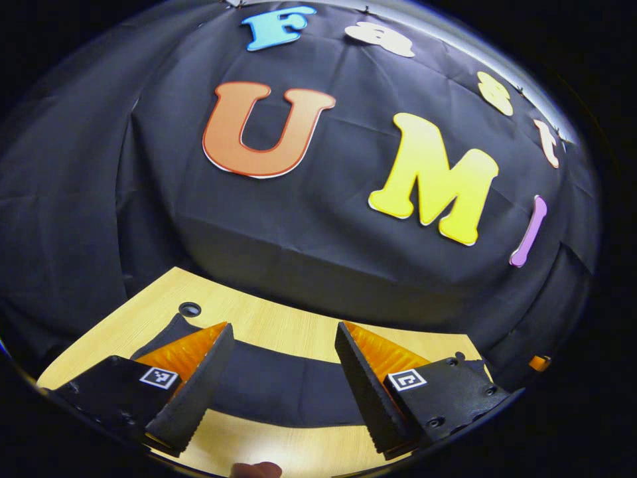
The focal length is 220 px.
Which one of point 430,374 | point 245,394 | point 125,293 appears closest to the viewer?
point 430,374

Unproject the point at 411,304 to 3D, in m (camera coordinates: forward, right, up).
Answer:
(0.543, 0.271, -0.208)

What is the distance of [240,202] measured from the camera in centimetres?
46.1

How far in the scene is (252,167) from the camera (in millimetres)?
444

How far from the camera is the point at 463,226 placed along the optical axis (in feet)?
1.540

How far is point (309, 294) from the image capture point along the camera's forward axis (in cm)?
53.5

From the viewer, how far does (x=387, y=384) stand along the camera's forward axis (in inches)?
2.65

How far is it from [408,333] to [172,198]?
808 millimetres

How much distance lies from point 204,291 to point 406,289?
20.76 inches

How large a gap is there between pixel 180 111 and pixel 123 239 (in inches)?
18.49

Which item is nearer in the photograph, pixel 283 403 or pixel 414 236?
pixel 283 403

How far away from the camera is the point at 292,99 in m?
0.406

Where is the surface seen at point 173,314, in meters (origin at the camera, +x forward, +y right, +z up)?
(0.348, -0.303, -0.184)

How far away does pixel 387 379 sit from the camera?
70 millimetres

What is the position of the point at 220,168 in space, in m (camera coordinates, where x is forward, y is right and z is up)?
(0.439, -0.227, 0.193)

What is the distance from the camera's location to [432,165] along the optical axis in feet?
1.409

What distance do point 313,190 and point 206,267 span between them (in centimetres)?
36.9

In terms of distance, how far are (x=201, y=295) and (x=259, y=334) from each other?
7.36 inches

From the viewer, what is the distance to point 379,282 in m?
0.511

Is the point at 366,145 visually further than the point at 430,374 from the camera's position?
Yes

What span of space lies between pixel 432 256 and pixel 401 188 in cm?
21.2

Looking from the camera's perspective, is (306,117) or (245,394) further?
(306,117)

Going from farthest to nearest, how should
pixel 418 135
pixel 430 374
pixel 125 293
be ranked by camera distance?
pixel 125 293 → pixel 418 135 → pixel 430 374
